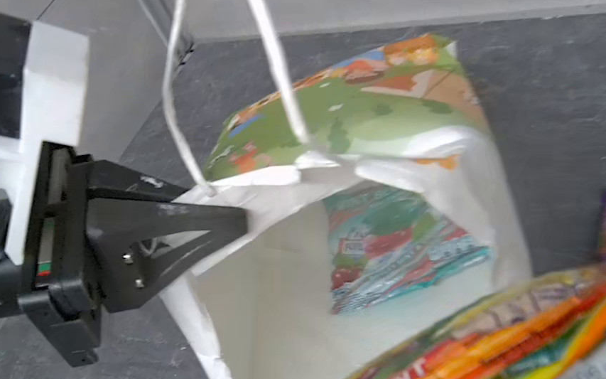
Input: Say how far the surface at [199, 268] is from the surface at [493, 181]. I need it in inches.
Output: roughly 6.1 inches
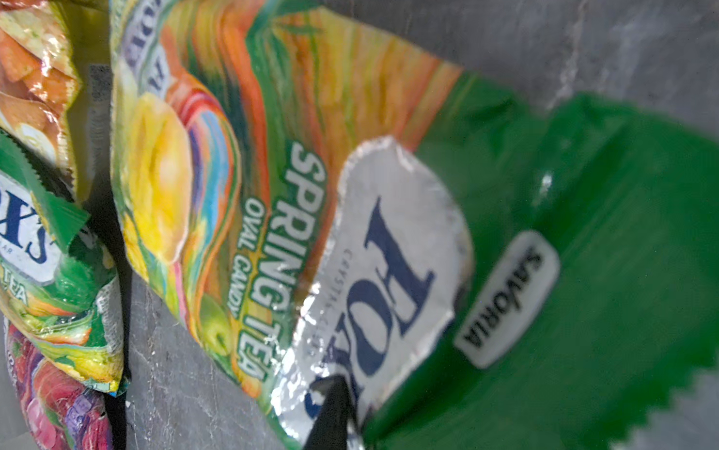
Input: Say how far the surface at [213, 319] is from the surface at [31, 396]. I need it in inches.
Output: roughly 10.4 inches
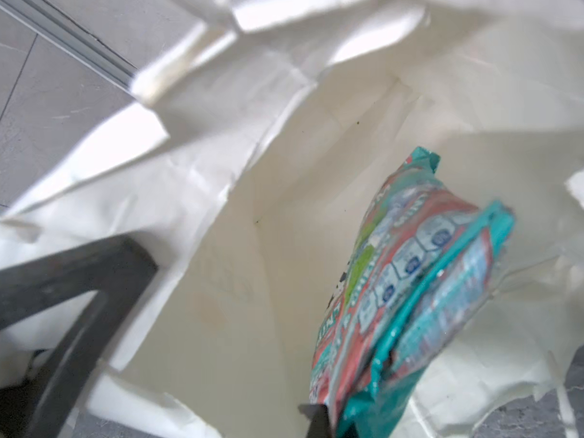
Input: Say how far the surface at [55, 42] is from the surface at [9, 269]. I need it in inches.
Output: roughly 26.2 inches
